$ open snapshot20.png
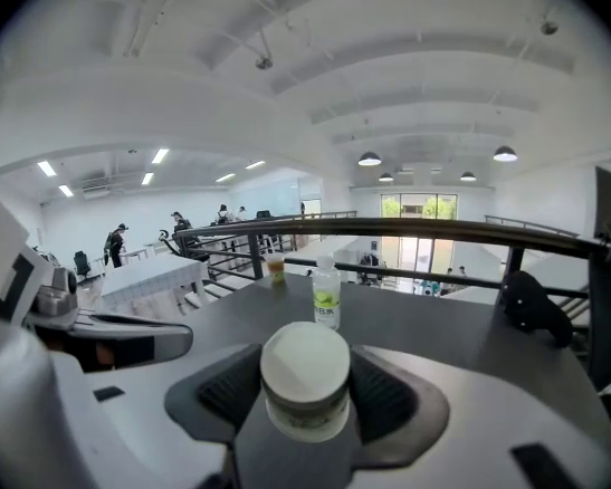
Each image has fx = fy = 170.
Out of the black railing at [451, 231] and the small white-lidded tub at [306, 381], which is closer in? small white-lidded tub
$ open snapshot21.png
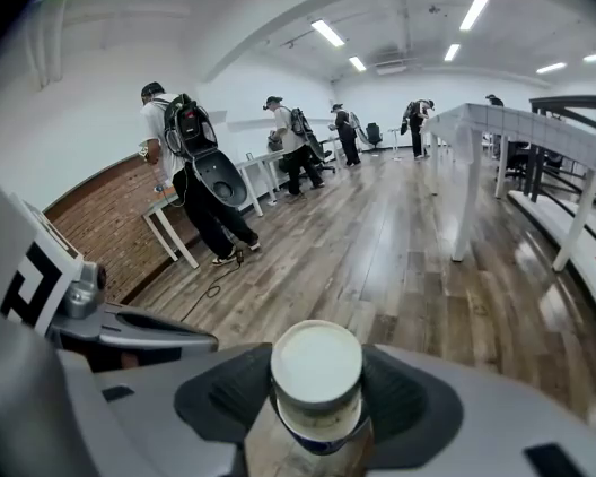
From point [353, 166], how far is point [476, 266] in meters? 3.75
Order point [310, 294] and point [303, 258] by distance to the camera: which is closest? point [310, 294]
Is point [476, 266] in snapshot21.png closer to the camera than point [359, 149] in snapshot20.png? Yes
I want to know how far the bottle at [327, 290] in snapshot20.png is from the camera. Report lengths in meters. 0.37
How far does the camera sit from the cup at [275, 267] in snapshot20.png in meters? 0.74
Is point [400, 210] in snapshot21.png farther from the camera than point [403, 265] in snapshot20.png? No
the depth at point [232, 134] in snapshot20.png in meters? 2.54
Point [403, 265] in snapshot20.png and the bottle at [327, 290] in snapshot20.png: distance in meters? 7.24
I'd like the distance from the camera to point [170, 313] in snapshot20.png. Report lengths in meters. 1.79
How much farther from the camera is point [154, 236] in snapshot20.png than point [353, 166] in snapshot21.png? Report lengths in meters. 1.11
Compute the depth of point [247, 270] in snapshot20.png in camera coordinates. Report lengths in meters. 3.09
